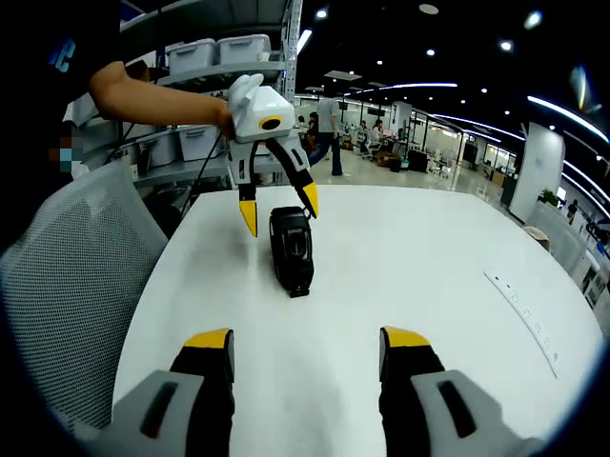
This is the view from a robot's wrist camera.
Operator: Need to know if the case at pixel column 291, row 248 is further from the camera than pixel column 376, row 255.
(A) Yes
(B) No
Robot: B
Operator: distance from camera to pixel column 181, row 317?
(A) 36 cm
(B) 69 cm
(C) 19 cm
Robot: C
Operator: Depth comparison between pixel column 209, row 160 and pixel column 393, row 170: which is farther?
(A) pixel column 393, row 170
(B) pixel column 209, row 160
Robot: A
